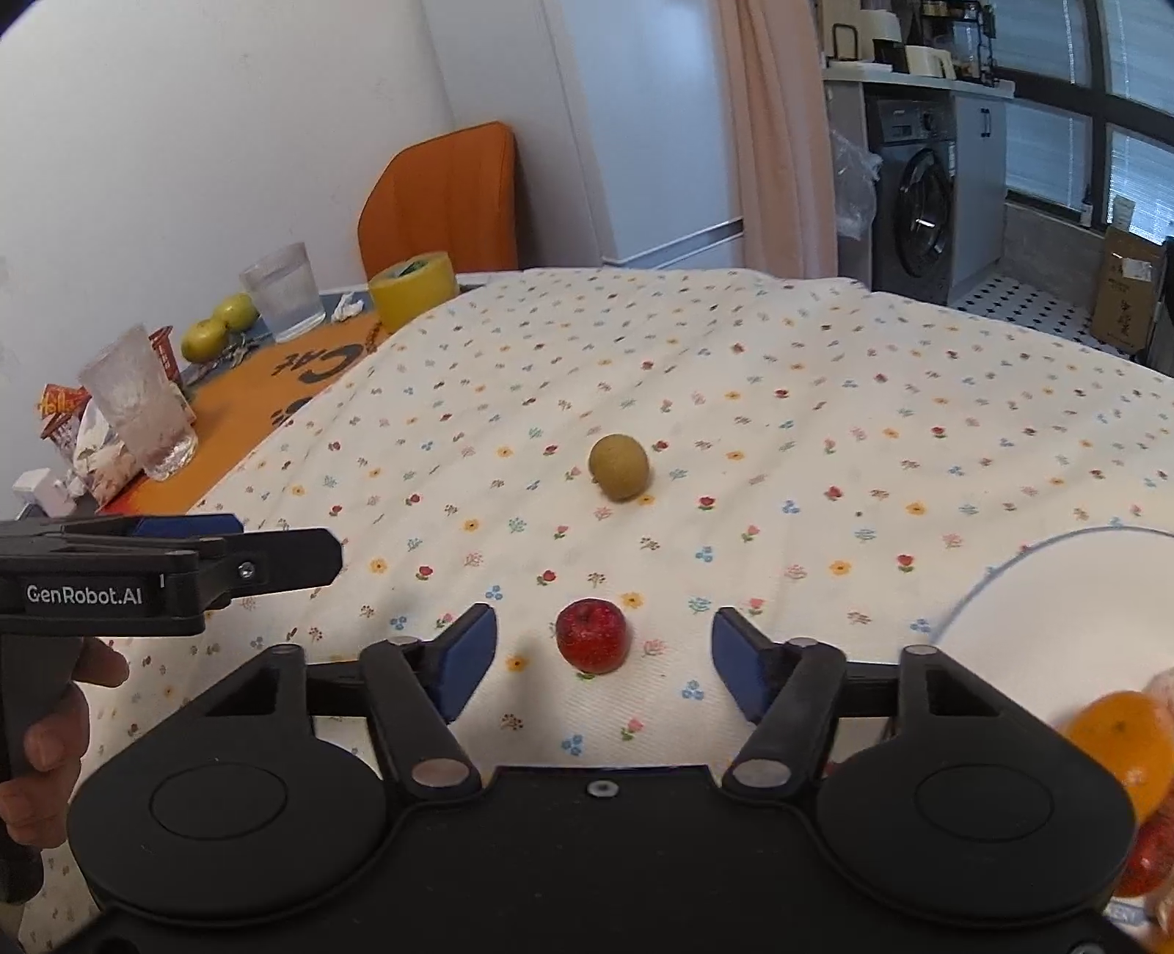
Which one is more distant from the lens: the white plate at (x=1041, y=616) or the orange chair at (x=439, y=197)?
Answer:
It would be the orange chair.
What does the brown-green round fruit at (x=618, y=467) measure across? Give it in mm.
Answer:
Just about 25 mm.
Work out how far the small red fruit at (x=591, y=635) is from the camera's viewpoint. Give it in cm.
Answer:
The camera is 17.0 cm from the small red fruit at (x=591, y=635).
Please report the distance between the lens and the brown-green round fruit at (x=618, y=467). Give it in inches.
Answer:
Depth: 8.9 in.
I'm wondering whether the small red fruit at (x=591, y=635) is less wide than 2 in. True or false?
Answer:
True
